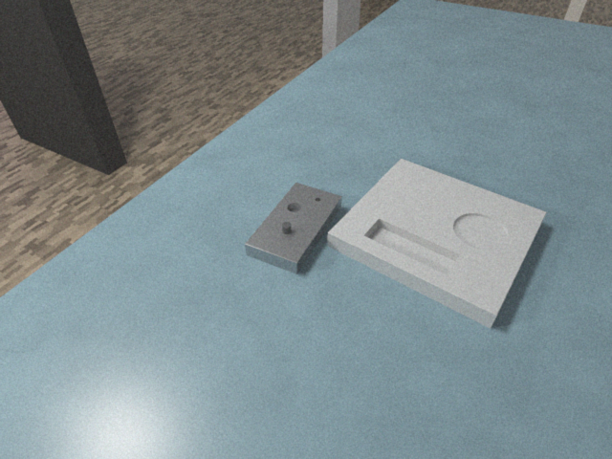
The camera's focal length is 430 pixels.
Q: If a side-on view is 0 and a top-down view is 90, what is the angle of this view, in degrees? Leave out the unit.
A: 44
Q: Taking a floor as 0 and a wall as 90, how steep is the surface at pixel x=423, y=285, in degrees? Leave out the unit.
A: 89
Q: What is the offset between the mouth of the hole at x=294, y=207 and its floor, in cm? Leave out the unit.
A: 0.7
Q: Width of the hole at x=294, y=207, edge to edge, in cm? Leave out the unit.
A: 1.4
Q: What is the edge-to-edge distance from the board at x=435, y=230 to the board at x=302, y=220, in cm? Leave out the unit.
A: 0.9
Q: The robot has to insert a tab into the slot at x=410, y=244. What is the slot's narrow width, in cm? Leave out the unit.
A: 2.7
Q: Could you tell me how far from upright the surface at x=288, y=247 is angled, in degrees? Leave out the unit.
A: 90
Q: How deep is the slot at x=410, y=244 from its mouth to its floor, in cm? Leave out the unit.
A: 0.9
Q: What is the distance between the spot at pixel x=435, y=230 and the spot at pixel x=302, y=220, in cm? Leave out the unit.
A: 12.0
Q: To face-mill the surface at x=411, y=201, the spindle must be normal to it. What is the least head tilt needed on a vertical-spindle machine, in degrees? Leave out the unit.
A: 0
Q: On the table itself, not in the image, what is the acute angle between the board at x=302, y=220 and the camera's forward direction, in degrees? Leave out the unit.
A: 26
